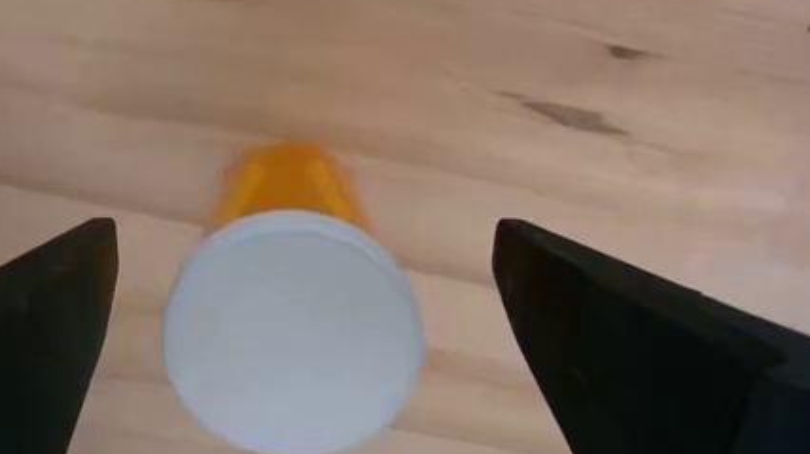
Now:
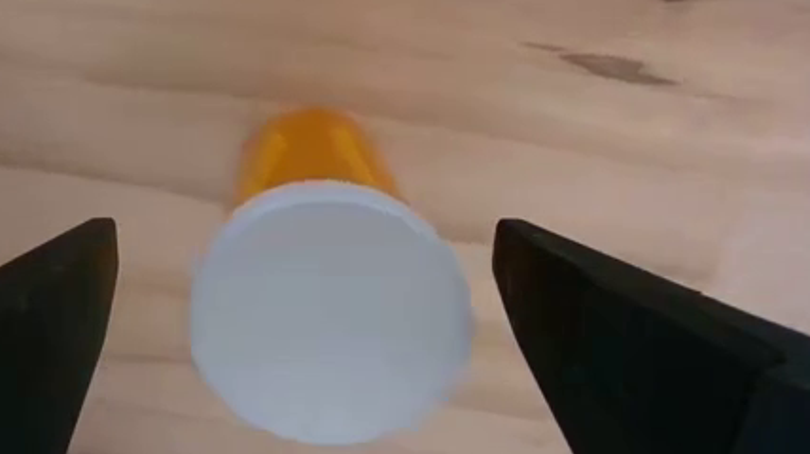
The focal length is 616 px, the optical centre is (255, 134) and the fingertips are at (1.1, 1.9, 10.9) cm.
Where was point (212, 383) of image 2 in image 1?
[183, 395]
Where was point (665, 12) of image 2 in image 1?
[619, 68]
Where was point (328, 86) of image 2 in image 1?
[305, 121]
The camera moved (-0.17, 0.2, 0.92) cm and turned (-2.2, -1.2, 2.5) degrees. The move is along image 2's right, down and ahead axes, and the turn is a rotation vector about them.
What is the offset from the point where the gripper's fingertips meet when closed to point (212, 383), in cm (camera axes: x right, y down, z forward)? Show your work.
In image 1: (183, 395)
Lens distortion: small, but the point shifts too little to triangulate reliably
Depth ≈ 9.7 cm
Right of the camera = (x − centre x) × depth ÷ focal length = (212 − 255) × 9.7 ÷ 616 = -0.7 cm
Down from the camera = (y − centre y) × depth ÷ focal length = (383 − 134) × 9.7 ÷ 616 = 3.9 cm
Offset = (right, down, depth) − fingertips = (-0.7, 3.9, 9.7) − (1.1, 1.9, 10.9) = (-1.8, 2.0, -1.2) cm
Between the fingers? maybe
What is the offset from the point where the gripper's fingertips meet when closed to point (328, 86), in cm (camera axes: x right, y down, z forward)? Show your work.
In image 1: (305, 121)
Lens distortion: small
Corrected for the turn = (305, 121) rotated by (2.2, 1.2, -2.5) degrees = (317, 95)
Disparity in x = 317 − 328 = -11 px
Pixels from centre = 317 − 255 = 62 px
Depth = (focal length × move right − pixels from centre × move ahead) ÷ disparity = (616 × (-0.17) − 62 × 0.92) ÷ (-11) = (-104.72 − 57.04) ÷ (-11) = -161.76 ÷ (-11) = 14.7 cm
Right of the camera = (x − centre x) × depth ÷ focal length = (328 − 255) × 14.7 ÷ 616 = 1.7 cm
Down from the camera = (y − centre y) × depth ÷ focal length = (86 − 134) × 14.7 ÷ 616 = -1.1 cm
Offset = (right, down, depth) − fingertips = (1.7, -1.1, 14.7) − (1.1, 1.9, 10.9) = (0.6, -3.0, 3.8) cm
Between the fingers? no
